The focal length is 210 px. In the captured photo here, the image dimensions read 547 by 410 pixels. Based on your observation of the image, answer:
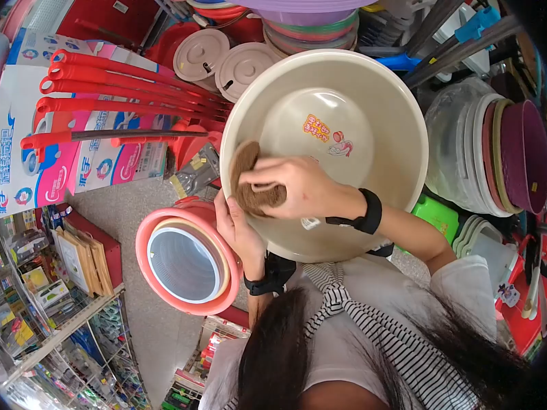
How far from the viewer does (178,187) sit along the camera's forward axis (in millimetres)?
893

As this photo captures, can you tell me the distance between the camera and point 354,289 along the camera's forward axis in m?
0.239

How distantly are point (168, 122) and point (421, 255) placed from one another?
3.173 feet

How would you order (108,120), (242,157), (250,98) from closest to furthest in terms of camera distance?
(250,98) → (242,157) → (108,120)

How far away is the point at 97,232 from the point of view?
1.035 metres

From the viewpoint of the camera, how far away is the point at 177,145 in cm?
81.1

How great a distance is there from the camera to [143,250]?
0.532m

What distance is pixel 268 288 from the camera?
321 millimetres

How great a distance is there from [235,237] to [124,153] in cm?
57.2

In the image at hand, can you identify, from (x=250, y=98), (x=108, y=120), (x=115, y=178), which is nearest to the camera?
(x=250, y=98)

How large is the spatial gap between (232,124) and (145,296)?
139.2cm

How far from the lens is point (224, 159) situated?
269mm

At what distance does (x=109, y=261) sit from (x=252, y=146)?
4.075 ft

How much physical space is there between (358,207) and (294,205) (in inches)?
3.22

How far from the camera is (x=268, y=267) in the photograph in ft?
1.188

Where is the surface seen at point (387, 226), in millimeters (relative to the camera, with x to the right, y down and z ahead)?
(150, 28, 246)

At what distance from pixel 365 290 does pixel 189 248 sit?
657 millimetres

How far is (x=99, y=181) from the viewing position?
523 mm

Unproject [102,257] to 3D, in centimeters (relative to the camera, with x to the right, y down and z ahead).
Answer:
(-94.9, 30.3, 85.3)

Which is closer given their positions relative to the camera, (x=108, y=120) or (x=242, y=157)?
(x=242, y=157)

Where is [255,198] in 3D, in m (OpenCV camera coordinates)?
(-0.022, -0.008, 0.259)

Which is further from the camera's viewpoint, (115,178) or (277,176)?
(115,178)
